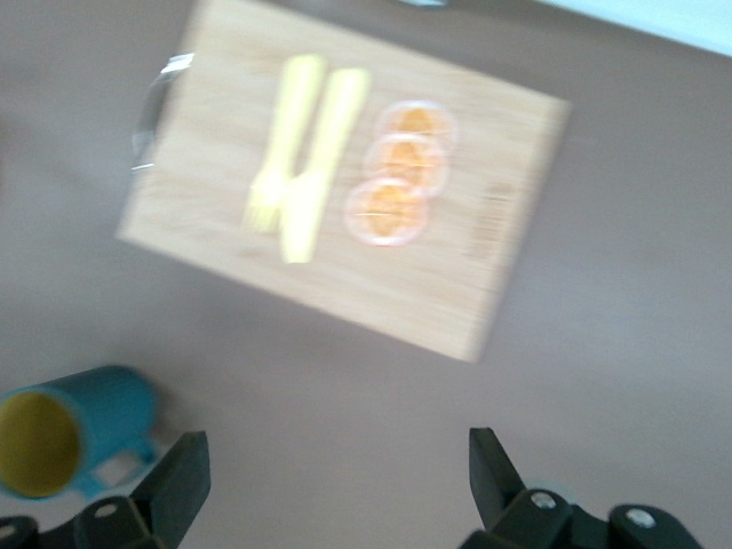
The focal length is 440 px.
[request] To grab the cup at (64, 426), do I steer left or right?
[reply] Left.
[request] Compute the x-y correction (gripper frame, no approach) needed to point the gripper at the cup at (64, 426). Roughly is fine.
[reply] Left: 23 cm, down: 8 cm.
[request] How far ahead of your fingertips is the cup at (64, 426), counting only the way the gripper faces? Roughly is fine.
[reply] Approx. 18 cm.
